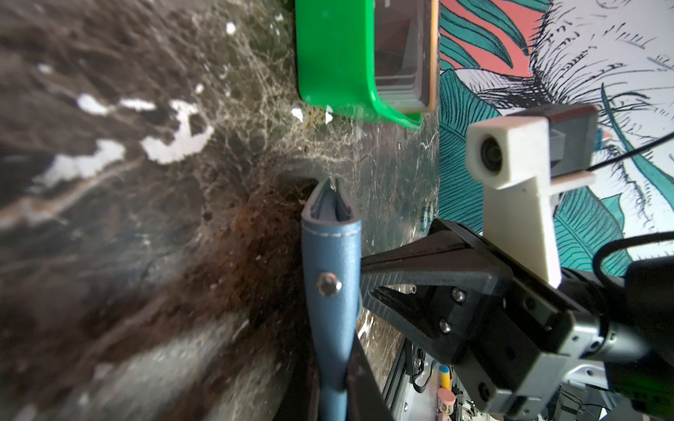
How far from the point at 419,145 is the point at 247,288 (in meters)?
0.330

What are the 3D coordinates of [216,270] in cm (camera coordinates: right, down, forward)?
(-3.9, 2.2, 8.1)

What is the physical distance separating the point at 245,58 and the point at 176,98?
32mm

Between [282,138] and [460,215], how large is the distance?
62.9 centimetres

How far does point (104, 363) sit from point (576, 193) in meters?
0.716

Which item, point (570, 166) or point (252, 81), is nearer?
point (252, 81)

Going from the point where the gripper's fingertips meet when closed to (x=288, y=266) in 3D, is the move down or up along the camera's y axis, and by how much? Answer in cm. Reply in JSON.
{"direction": "up", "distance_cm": 2.3}

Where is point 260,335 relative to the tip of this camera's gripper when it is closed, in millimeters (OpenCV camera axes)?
(-28, 0, 4)

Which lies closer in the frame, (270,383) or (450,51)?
(270,383)

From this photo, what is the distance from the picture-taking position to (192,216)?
7.4 cm

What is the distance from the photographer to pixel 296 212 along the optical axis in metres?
0.116

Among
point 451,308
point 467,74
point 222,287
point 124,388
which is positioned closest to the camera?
point 124,388

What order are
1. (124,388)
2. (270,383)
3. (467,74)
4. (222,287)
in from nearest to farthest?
(124,388), (222,287), (270,383), (467,74)

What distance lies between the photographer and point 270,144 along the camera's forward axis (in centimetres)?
10.0

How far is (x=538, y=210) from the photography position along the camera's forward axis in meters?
0.118

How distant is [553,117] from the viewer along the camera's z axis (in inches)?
4.27

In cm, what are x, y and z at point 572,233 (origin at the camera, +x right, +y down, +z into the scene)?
(52.4, 6.0, 50.8)

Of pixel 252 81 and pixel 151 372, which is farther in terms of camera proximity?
pixel 252 81

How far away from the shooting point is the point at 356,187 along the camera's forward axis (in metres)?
0.172

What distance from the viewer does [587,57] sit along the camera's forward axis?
0.437 m

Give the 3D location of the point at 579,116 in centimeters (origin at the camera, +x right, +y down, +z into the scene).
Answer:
(11.4, -3.7, 10.8)

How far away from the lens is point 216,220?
80 millimetres

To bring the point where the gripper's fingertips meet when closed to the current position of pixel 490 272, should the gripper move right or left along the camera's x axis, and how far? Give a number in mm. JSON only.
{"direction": "right", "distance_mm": 86}

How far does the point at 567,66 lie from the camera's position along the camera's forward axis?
45.2 cm

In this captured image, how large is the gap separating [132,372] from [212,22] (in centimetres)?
9.8

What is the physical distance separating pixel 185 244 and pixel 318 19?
94mm

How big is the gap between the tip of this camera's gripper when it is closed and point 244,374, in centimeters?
3.5
